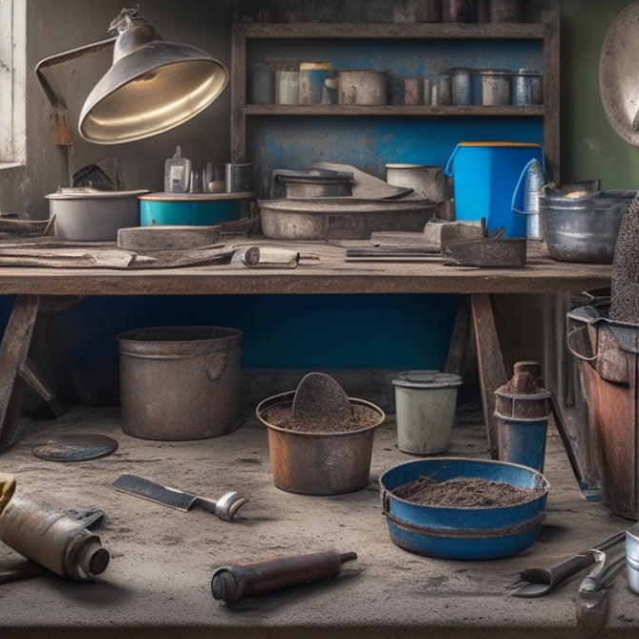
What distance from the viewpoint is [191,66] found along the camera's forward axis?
367 cm

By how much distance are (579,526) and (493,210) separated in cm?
194

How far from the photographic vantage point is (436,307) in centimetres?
492

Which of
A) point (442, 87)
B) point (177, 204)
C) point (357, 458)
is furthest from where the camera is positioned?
point (442, 87)

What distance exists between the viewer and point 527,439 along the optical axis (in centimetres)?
333

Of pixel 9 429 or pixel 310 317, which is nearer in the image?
pixel 9 429

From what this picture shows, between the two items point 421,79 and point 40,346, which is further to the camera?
point 421,79

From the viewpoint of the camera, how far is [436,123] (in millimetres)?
5859

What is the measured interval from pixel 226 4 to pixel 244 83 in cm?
53

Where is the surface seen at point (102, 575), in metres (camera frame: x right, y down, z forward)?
(-0.55, 0.66, 2.69)

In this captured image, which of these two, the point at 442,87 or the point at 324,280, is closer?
the point at 324,280

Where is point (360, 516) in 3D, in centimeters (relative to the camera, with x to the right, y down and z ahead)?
(12, 60, 320)

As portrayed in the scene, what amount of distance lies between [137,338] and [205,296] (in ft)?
1.68

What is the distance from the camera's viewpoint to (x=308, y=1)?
5948mm

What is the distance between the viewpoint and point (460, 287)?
139 inches

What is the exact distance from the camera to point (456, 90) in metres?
5.73

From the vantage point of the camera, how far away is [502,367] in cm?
375

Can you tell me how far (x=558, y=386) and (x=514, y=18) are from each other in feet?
7.02

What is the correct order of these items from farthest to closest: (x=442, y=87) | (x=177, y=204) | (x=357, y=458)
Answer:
(x=442, y=87) → (x=177, y=204) → (x=357, y=458)

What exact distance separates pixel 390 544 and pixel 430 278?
99 cm

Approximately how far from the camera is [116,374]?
188 inches

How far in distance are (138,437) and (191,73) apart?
1392mm

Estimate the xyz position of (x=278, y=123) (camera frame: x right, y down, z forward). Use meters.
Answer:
(-0.23, -1.10, 5.91)
